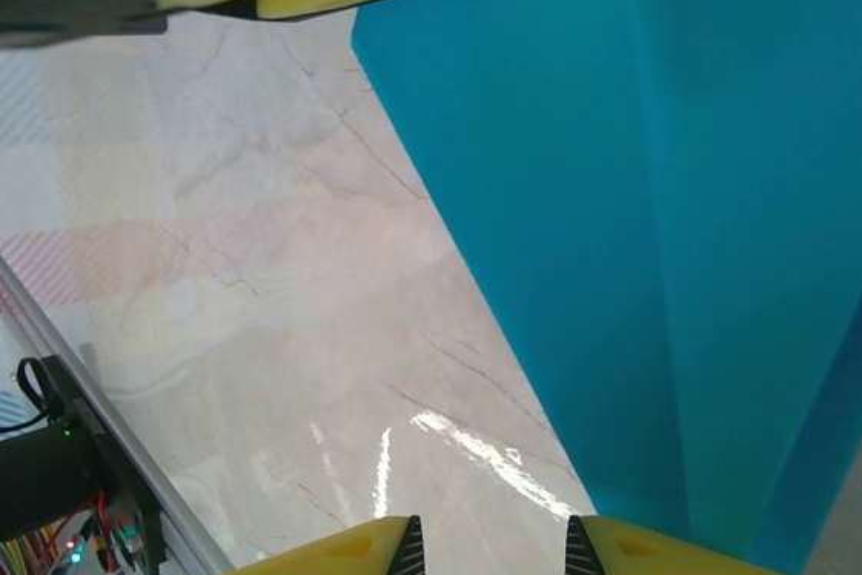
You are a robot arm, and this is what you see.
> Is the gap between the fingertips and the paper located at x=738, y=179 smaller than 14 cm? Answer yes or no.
Yes.
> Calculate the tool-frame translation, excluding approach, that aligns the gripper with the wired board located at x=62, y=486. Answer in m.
Go 0.270 m left and 0.190 m down.
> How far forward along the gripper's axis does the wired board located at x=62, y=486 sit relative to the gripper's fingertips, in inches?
8.8 in from the fingertips.
